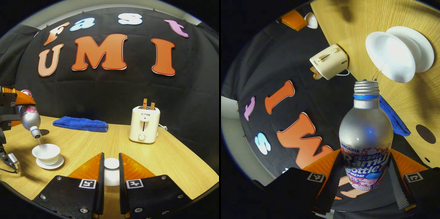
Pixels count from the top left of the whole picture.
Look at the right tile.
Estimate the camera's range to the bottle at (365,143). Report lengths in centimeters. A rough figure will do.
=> About 8 centimeters
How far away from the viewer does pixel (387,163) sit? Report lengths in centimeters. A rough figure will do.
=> About 9 centimeters
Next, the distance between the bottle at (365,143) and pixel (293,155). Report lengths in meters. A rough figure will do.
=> About 0.59 meters
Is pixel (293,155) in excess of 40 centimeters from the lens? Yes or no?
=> Yes
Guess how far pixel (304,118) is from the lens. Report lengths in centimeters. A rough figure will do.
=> About 56 centimeters
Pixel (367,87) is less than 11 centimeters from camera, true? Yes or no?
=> Yes
